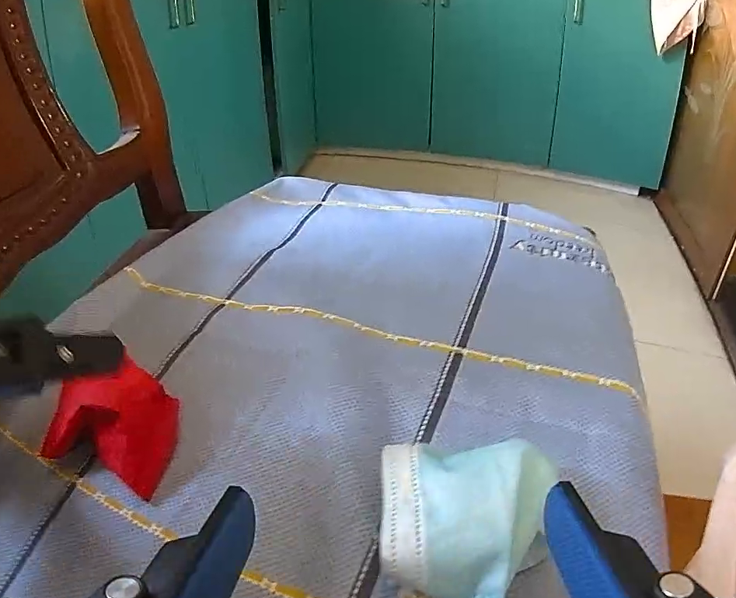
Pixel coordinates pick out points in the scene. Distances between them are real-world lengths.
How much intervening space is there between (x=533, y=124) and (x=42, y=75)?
1.529 meters

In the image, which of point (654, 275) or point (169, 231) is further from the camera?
point (654, 275)

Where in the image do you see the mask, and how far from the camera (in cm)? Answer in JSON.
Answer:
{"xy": [461, 525], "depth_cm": 13.5}

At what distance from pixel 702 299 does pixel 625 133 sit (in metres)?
0.684

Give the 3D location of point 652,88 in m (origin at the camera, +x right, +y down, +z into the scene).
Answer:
(0.916, -0.744, 1.285)

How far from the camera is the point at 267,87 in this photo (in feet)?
4.271

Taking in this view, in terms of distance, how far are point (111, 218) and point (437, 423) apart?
82.7cm

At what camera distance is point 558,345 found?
265 mm

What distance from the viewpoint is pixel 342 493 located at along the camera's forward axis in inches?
7.74

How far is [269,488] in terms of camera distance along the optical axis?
0.201 m

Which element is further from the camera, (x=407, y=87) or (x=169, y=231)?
(x=407, y=87)

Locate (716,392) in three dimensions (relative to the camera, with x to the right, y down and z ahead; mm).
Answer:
(718, 169, 786)

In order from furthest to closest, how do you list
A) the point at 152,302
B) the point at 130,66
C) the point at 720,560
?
the point at 130,66 > the point at 152,302 > the point at 720,560

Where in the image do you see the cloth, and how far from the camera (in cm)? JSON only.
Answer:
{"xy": [333, 299], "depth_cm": 31.4}

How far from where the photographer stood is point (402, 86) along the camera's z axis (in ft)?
5.083

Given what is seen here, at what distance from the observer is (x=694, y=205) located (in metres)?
1.187

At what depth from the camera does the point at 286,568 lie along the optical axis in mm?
168

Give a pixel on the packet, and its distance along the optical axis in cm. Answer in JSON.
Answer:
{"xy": [123, 420], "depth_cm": 20.0}

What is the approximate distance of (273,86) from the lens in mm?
1308

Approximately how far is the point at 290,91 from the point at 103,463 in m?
1.434
